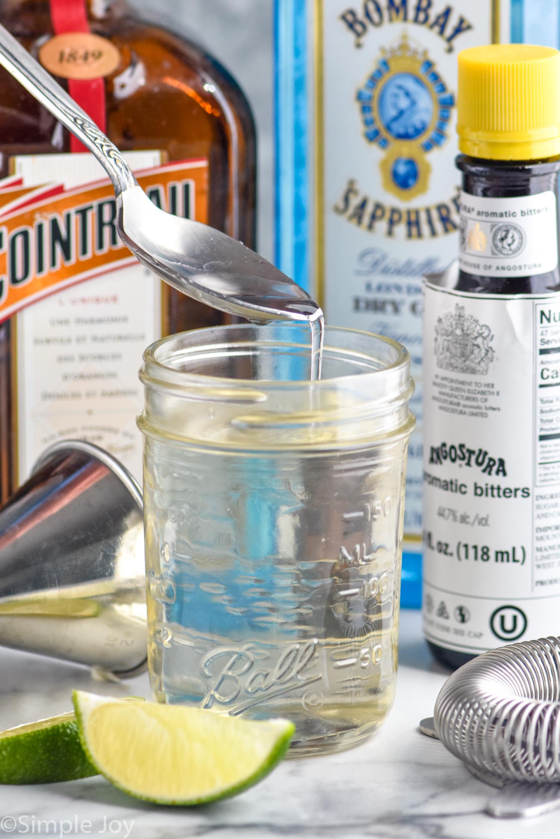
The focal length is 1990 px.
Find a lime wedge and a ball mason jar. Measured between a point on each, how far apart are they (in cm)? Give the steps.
Lime wedge: at (176, 749), depth ≈ 48.0 cm
Ball mason jar: at (275, 525), depth ≈ 50.5 cm
Offset across the image ≈ 5.8 cm
Depth offset = 50.5 - 48.0 = 2.5 cm
Total distance = √(offset across the image² + depth offset²) = √(5.8² + 2.5²) = 6.3 cm
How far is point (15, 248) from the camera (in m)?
0.624
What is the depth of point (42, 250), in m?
0.626
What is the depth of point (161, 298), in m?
0.637
